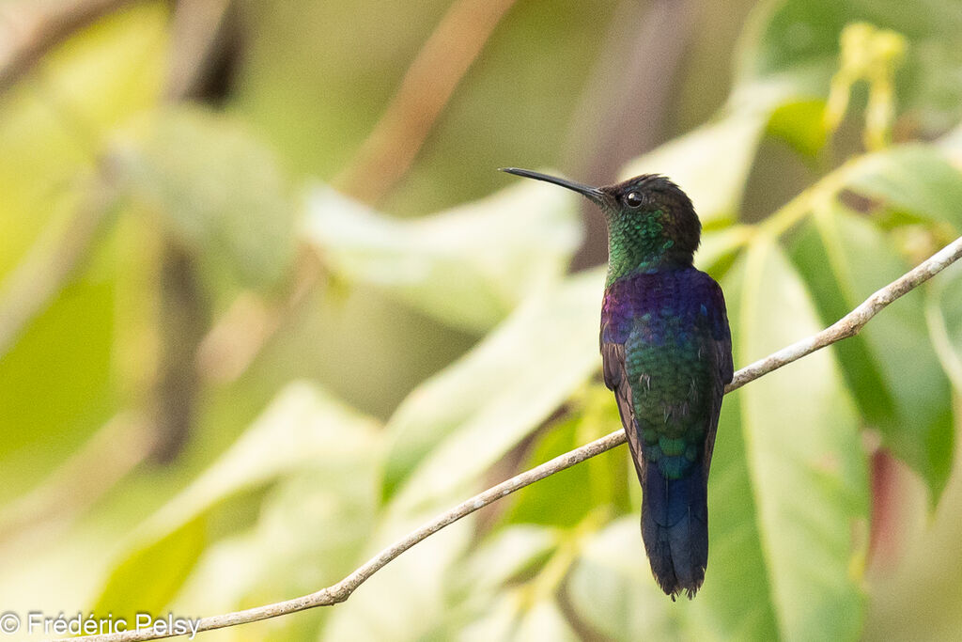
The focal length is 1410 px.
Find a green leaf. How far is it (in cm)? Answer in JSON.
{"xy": [882, 344], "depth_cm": 31.6}
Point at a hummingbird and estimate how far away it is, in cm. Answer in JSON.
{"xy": [664, 364], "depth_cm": 26.7}
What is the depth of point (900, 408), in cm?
31.2
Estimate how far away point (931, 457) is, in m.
0.305
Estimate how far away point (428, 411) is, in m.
0.330
